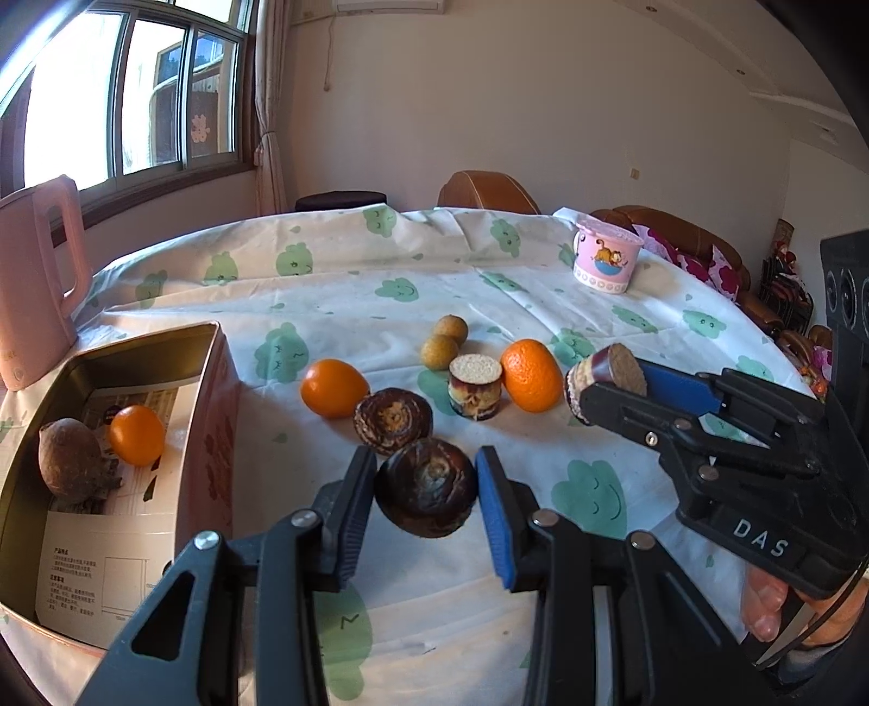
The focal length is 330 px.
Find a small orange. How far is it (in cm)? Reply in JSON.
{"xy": [333, 388], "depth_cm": 17.9}
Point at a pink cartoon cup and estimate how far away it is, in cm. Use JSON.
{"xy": [608, 251], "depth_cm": 36.8}
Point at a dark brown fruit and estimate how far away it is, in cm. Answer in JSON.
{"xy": [427, 484], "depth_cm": 10.9}
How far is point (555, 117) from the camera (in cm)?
179.8
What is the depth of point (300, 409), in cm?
19.3
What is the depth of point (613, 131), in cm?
180.5
